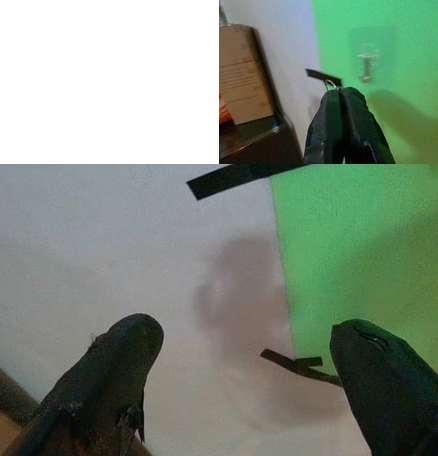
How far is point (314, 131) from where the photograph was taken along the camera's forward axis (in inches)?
2.47

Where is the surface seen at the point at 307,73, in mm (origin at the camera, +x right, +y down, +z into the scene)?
(-40, -13, 262)

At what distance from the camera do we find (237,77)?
0.53 metres

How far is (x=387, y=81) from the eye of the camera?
0.12 m

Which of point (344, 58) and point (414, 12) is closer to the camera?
point (414, 12)

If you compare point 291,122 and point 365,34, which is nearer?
point 365,34

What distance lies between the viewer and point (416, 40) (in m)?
0.09

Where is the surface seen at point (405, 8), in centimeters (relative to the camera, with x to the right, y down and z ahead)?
(5.0, -4.7, 9.0)

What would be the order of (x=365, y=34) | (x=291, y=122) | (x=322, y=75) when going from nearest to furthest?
1. (x=365, y=34)
2. (x=322, y=75)
3. (x=291, y=122)

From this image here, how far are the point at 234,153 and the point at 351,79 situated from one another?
1.778 ft

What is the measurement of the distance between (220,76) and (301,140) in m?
0.39

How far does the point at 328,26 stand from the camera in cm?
16.5

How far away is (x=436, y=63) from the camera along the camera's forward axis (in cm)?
8.5

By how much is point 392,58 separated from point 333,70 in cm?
8.8

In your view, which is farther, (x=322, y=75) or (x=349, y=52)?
(x=322, y=75)

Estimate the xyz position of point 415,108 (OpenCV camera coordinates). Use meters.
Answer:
(0.066, 0.021, 0.105)

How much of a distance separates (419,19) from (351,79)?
0.276 ft

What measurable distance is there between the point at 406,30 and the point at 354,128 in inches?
3.02

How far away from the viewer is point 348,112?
0.07 meters

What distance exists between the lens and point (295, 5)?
0.727ft

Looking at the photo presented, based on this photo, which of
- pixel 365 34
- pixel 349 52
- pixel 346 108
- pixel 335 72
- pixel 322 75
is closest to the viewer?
pixel 346 108

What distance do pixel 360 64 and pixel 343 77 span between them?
3.6 centimetres

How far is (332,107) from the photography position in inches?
2.82
